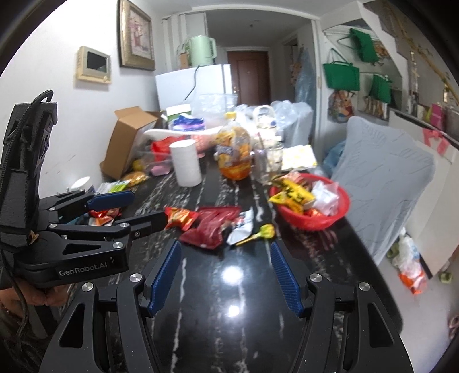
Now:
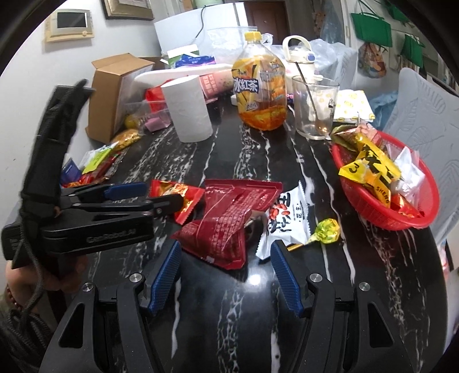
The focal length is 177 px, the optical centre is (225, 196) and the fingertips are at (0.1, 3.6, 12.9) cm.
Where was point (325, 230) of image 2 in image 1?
[264, 230]
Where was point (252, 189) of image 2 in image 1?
[225, 211]
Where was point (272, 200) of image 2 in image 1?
[235, 214]
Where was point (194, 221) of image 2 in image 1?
[194, 226]
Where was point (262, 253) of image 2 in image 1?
[230, 241]
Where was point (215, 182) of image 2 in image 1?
[205, 208]
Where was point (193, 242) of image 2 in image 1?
[194, 236]
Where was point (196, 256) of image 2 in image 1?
[195, 245]
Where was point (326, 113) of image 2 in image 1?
[276, 167]
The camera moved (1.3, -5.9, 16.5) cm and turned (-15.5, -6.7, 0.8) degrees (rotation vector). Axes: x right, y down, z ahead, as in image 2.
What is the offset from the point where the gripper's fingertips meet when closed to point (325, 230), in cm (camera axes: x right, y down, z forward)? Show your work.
Same point in image 1: (264, 230)
Lens distortion: significant, but it mostly cancels in the depth
With the camera's turn undone = (264, 230) rotated by (15.5, 6.7, -0.8) degrees = (286, 181)
Disparity in y = 181 - 230 = -49 px
Pixels from centre = 181 - 196 = -15 px
Depth = (focal length * move down - pixels from centre * move ahead) / disparity = (177 * (-5.9) - (-15) * 16.5) / (-49) = (-1044.3 - (-247.5)) / (-49) = -796.8 / (-49) = 16.3 cm
Right of the camera ~ 10.5 cm
Down from the camera ~ 3.6 cm
Offset = (right, down, depth) - fingertips = (10.5, 3.6, 16.3) - (0.1, 3.6, 12.9) = (10.4, 0.0, 3.4) cm
Is that point where the fingertips would close? no
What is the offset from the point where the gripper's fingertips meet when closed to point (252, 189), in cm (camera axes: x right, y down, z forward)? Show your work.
Same point in image 1: (225, 211)
Lens distortion: small
With the camera's turn undone = (225, 211) rotated by (15.5, 6.7, -0.8) degrees = (246, 162)
Disparity in y = 162 - 189 = -27 px
Pixels from centre = 162 - 196 = -34 px
Depth = (focal length * move down - pixels from centre * move ahead) / disparity = (177 * (-5.9) - (-34) * 16.5) / (-27) = (-1044.3 - (-561)) / (-27) = -483.3 / (-27) = 17.9 cm
Right of the camera = (x - centre x) * depth / focal length = (252 - 225) * 17.9 / 177 = 2.7 cm
Down from the camera = (y - centre y) * depth / focal length = (189 - 196) * 17.9 / 177 = -0.7 cm
Offset = (right, down, depth) - fingertips = (2.7, -0.7, 17.9) - (0.1, 3.6, 12.9) = (2.6, -4.3, 5.0) cm
Is that point where the fingertips would close? no
